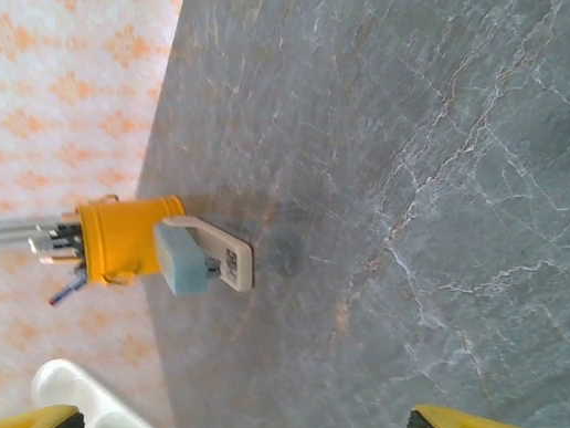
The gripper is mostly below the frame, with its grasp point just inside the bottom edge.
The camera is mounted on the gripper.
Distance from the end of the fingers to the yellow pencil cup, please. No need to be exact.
approximately 0.40 m

